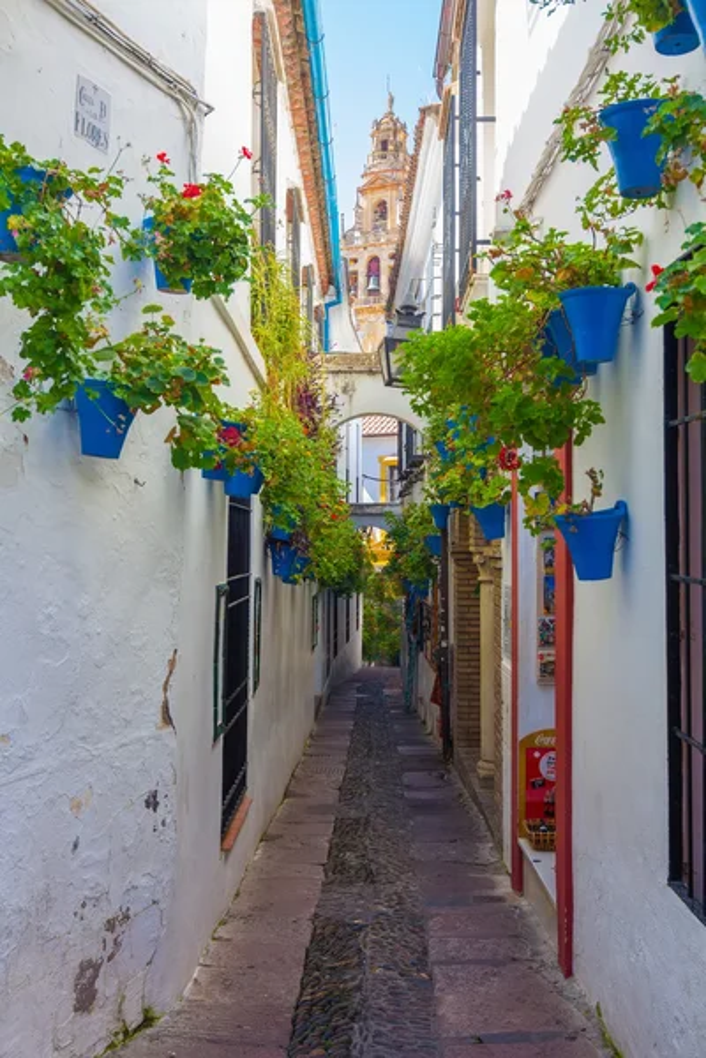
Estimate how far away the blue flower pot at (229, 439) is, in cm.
503.5
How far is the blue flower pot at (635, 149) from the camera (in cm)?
291.0
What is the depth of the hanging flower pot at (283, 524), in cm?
734.0
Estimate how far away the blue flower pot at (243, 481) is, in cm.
536.3
